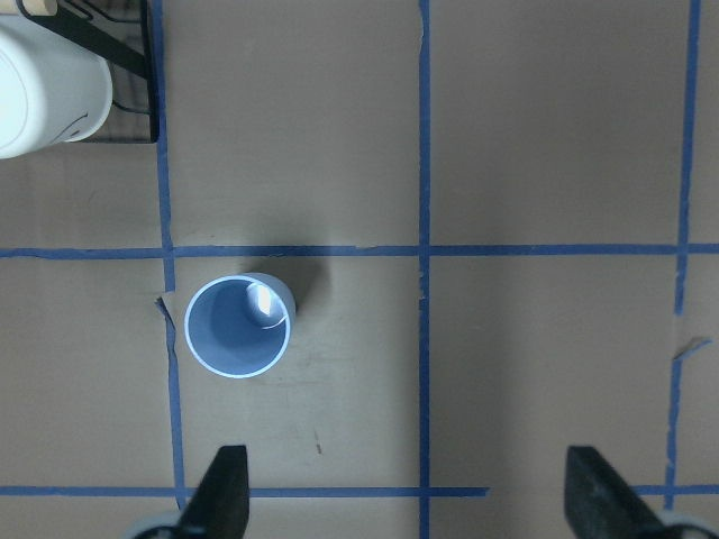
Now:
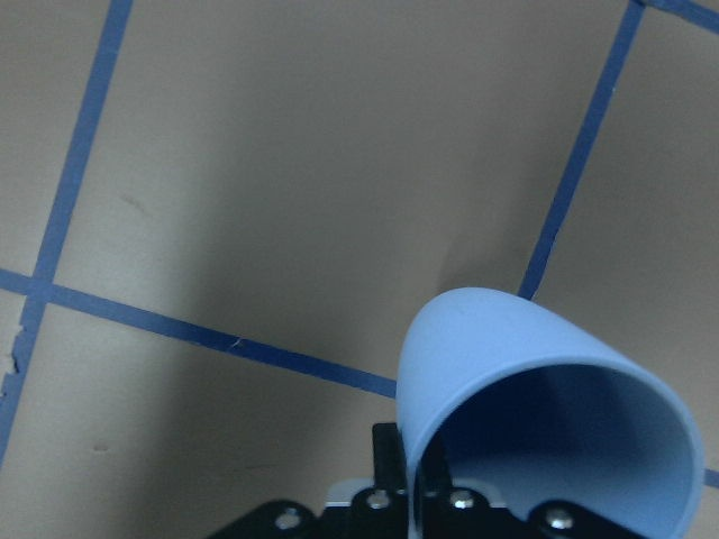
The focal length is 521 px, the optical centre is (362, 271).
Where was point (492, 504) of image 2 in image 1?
on the gripper
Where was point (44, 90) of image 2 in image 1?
[402, 147]
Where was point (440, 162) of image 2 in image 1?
[615, 113]
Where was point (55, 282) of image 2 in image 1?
[431, 243]
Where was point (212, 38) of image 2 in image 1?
[477, 91]
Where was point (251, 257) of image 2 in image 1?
[527, 198]
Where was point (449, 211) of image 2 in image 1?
[629, 138]
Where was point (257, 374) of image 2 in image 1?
[548, 261]
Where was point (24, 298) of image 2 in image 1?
[418, 256]
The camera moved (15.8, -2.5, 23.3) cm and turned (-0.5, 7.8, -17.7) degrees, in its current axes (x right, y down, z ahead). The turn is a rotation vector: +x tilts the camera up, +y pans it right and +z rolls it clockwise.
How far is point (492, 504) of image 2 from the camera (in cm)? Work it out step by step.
Match in image 1: it moves with the camera, so can't triangulate
Estimated depth: about 11.6 cm
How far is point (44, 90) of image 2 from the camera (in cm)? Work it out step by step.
Match in image 1: (402, 147)
Lens distortion: small
Without the rotation = (402, 147) rotated by (0.5, -7.8, 17.7) degrees = (368, 150)
Parallax in x = 368 - 44 = 324 px
Pixels from centre = 368 - 362 = 6 px
Depth = (focal length * move right - pixels from centre * move ahead) / parallax = (521 * 15.8 - 6 * 23.3) / 324 = (8231.8 - 139.8) / 324 = 8092 / 324 = 25.0 cm
